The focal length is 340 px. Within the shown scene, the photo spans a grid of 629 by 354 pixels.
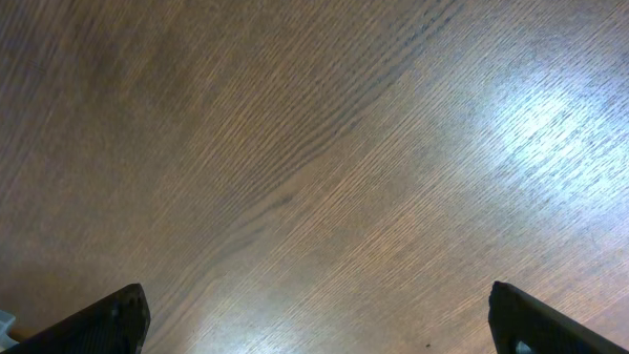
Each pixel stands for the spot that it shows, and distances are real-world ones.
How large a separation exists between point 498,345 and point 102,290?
1.061 feet

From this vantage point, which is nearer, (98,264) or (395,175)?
(395,175)

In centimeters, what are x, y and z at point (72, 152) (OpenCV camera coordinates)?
(-17.8, -1.8, 24.7)

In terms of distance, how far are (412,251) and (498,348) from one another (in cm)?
19.9

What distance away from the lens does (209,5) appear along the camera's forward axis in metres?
0.21

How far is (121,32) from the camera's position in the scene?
21.4cm

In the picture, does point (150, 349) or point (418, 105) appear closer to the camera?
point (418, 105)

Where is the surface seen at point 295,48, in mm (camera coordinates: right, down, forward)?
(-12, -82, 218)

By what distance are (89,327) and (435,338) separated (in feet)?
1.05

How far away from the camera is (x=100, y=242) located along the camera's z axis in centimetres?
27.9

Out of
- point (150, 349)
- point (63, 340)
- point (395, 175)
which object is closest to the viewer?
point (63, 340)

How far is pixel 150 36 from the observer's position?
0.21 meters

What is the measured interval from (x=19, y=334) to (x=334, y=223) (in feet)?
1.07

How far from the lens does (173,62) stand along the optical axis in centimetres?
22.2

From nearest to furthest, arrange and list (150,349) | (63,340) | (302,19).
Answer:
(63,340) < (302,19) < (150,349)

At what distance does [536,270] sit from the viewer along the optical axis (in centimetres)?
28.7

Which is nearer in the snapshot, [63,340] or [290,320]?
[63,340]

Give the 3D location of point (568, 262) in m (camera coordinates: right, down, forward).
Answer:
(0.212, 0.071, 0.284)

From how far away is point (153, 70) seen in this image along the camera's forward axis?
0.22 m

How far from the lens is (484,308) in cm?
30.5

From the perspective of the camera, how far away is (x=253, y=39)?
216 millimetres

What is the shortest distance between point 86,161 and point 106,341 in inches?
8.45

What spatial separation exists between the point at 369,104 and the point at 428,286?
0.553 ft
